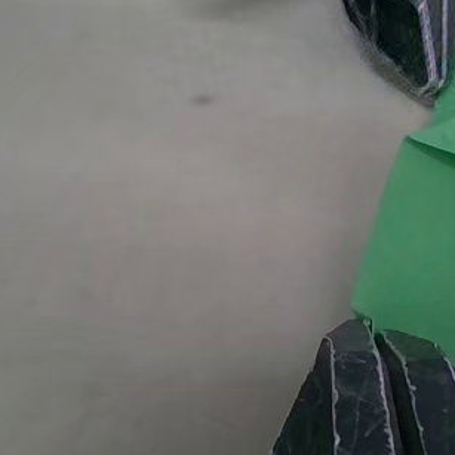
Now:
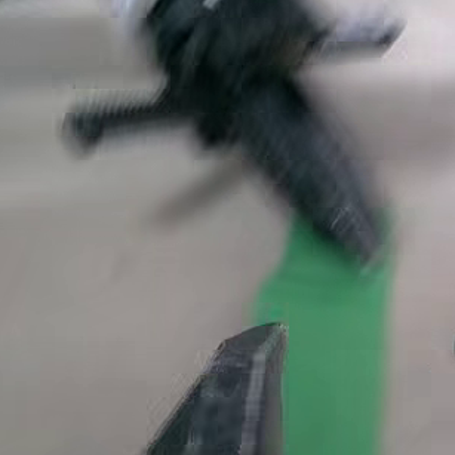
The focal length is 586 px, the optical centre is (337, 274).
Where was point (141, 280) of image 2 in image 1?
[201, 91]
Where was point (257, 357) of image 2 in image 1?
on the gripper
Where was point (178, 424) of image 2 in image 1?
on the gripper
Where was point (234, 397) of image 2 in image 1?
on the gripper
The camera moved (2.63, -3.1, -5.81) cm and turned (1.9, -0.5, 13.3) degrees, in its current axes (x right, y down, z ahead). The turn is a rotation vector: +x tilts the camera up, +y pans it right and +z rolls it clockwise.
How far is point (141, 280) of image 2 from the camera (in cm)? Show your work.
In image 1: (201, 91)
Lens distortion: small
Corrected for the turn = (201, 91) rotated by (-1.9, 0.5, -13.3) degrees = (172, 147)
Disparity in y = 147 - 280 = -133 px
Pixels from centre = 147 - 274 = -127 px
Depth = (focal length × move down - pixels from centre × move ahead) / disparity = (586 × (-3.1) - (-127) × (-5.81)) / (-133) = (-1816.6 - 737.87) / (-133) = -2554.47 / (-133) = 19.2 cm
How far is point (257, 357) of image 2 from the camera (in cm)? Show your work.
In image 1: it moves with the camera, so can't triangulate
Estimated depth ≈ 8.0 cm
